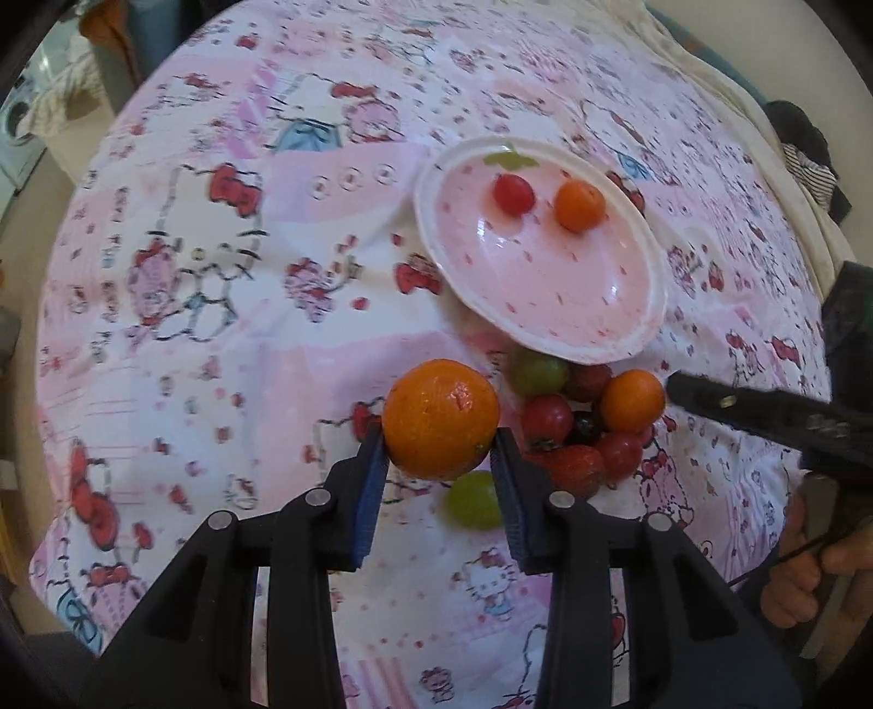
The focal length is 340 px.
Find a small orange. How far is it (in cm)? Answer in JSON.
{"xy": [441, 417], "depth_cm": 10.2}
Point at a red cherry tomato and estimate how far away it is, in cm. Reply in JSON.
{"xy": [513, 193], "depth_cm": 21.9}
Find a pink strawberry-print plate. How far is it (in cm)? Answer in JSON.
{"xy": [586, 299], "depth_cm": 22.4}
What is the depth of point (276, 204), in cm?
18.2
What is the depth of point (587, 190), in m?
0.217
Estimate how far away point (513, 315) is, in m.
0.198
